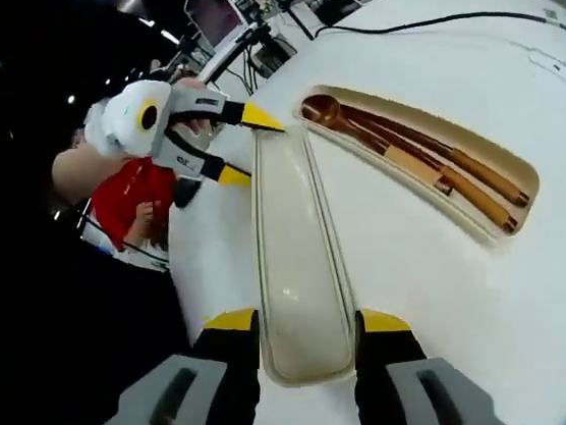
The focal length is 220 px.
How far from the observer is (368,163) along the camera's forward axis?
0.519ft

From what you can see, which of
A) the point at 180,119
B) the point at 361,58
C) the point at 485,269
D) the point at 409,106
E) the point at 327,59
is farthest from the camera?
the point at 327,59

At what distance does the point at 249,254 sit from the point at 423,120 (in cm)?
19.6

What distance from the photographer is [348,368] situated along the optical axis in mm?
92

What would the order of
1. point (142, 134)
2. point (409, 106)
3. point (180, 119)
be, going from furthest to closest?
point (180, 119)
point (142, 134)
point (409, 106)

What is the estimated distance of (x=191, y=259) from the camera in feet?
1.008

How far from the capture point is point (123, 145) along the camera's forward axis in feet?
0.484

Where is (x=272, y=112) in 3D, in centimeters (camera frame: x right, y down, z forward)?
(-1.9, -15.8, 31.8)

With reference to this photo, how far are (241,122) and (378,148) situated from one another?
139 mm

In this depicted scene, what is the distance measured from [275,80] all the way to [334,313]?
431 mm

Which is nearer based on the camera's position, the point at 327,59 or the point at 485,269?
the point at 485,269

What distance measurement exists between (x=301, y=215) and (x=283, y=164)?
0.195 ft

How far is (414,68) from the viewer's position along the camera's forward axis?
160 millimetres

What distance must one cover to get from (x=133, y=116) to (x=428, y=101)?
253 mm

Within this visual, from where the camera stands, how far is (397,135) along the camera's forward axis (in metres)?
0.140

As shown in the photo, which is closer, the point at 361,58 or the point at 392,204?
the point at 392,204

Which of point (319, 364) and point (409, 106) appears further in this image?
point (409, 106)

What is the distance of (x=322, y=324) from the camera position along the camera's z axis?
0.111 meters

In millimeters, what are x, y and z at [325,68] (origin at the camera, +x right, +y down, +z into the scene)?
(60, -223, 276)

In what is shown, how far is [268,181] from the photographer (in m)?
0.183

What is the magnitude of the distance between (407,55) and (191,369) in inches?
12.67

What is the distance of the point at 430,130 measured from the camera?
0.389ft

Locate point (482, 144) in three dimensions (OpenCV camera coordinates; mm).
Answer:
(117, -42, 82)
